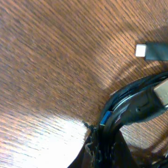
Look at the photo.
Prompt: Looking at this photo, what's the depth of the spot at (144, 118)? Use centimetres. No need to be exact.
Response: 9 cm

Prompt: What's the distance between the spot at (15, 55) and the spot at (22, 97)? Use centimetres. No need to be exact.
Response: 2 cm

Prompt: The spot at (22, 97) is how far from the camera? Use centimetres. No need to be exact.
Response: 9 cm

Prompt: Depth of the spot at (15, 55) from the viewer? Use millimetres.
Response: 84 mm

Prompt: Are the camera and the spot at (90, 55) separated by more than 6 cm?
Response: yep

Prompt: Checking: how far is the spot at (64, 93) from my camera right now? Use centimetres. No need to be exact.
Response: 10 cm

